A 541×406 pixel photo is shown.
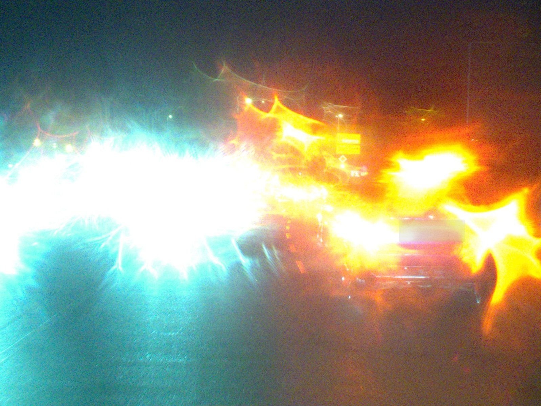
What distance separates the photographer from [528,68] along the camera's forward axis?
103ft

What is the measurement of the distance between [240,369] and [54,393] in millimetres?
1762

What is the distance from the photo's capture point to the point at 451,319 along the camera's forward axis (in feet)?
41.8

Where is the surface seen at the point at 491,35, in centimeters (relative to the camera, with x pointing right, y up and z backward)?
(598, 451, -3130)

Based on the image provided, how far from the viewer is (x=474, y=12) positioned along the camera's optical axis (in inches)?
1232

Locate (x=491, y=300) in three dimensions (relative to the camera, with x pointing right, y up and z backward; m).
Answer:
(2.43, -1.06, -12.69)

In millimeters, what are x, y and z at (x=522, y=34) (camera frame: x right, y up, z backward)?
(6797, 4511, -31172)

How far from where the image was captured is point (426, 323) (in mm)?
12706

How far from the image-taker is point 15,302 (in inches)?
570

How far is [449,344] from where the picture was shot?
11157 mm

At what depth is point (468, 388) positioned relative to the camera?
885cm

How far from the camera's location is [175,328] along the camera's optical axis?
1213cm

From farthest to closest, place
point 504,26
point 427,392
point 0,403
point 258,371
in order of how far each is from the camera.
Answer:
point 504,26, point 258,371, point 427,392, point 0,403

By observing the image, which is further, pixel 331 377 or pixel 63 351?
pixel 63 351

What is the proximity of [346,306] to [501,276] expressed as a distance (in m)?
1.74

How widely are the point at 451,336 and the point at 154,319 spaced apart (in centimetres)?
325

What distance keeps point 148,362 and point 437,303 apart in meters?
4.07

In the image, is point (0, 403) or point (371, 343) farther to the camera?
point (371, 343)

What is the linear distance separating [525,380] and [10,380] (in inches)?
159

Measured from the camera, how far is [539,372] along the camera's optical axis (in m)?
9.68

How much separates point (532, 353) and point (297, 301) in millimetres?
4578

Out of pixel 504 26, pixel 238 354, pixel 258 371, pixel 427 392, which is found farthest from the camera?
pixel 504 26

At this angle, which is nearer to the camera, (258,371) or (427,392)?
(427,392)
